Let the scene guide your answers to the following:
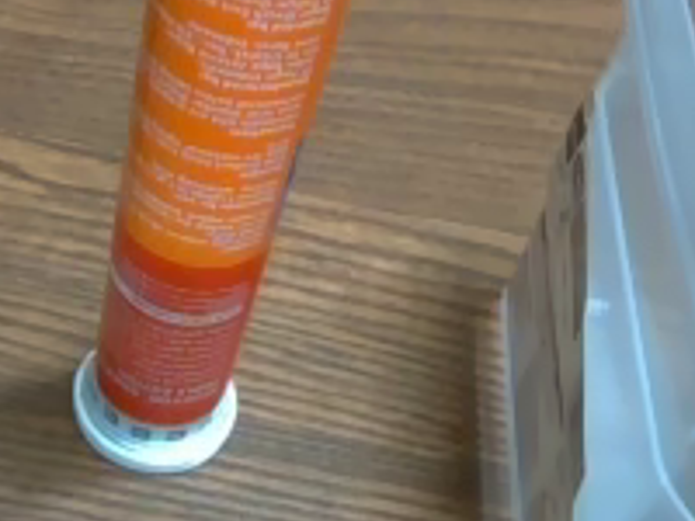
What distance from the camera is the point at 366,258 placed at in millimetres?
285

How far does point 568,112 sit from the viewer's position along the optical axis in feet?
1.129

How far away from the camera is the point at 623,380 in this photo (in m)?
0.196

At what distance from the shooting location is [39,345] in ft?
0.797

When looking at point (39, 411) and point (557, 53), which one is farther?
point (557, 53)

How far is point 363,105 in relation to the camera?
323 mm

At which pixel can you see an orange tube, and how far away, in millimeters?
[238,105], 159 millimeters

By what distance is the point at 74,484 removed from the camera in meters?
0.222

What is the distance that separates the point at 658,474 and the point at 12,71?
0.657 feet

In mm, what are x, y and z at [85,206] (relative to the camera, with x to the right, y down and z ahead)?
(-64, -13, 273)

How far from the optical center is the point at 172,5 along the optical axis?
15.2 cm

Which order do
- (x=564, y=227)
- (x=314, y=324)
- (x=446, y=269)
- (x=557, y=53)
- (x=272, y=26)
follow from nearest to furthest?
(x=272, y=26) < (x=564, y=227) < (x=314, y=324) < (x=446, y=269) < (x=557, y=53)

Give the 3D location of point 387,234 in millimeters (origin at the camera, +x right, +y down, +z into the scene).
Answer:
(10, -6, 292)

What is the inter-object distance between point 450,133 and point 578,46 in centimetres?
6.8

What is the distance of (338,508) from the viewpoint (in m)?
0.235

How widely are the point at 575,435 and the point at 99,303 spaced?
112 mm

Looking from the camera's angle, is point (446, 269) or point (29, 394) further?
point (446, 269)

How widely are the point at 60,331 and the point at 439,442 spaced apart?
0.088m
